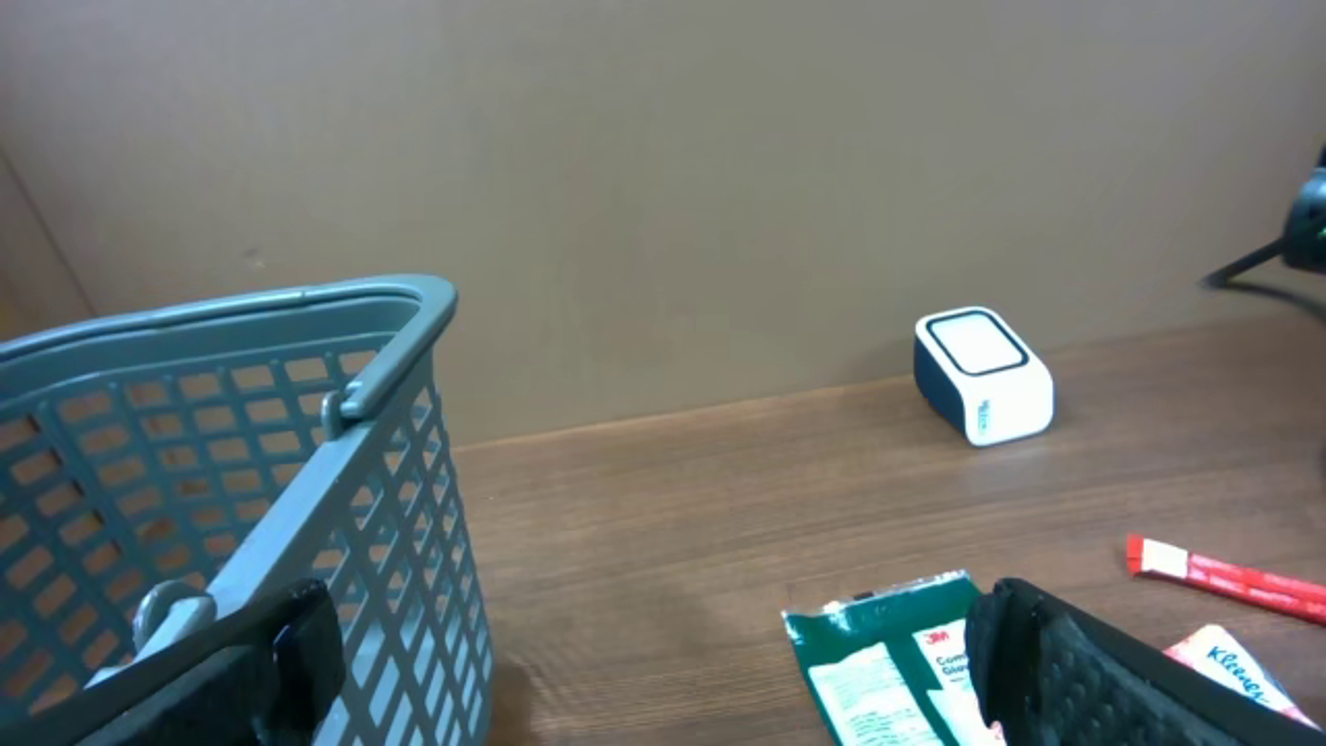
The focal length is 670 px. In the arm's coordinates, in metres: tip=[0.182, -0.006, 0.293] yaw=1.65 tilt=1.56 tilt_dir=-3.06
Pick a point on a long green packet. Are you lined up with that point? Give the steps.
Long green packet: pixel (881, 645)
Going straight down, the gripper lands: below the image
Offset right in the image ≈ 0.100 m
Offset up in the image ≈ 0.234 m
Image right, in the arm's axes = (cos(yaw), sin(yaw)) = (cos(1.65), sin(1.65)) = (-0.079, 0.997)
Image up, in the arm's axes = (-sin(yaw), cos(yaw)) = (-0.997, -0.079)
Move = offset right × image right + offset up × image up = 0.100 × (-0.079, 0.997) + 0.234 × (-0.997, -0.079) = (-0.241, 0.081) m
Target = tip + move = (0.182, -0.006) + (-0.241, 0.081) = (-0.059, 0.075) m
Length of the move = √((-0.241)² + 0.081²) = 0.254 m
Lined up (within 0.02 m)? 0.254 ≥ 0.02, so no
